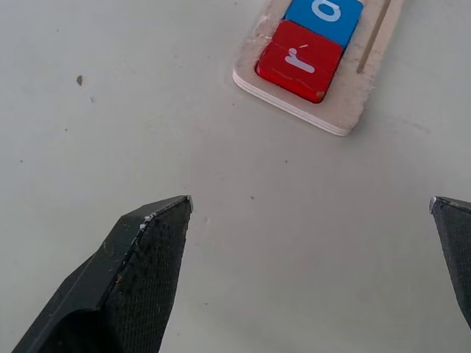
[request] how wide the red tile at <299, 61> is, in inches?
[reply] Approximately 1.3 inches.
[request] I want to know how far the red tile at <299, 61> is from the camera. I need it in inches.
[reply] It's roughly 6.2 inches from the lens.
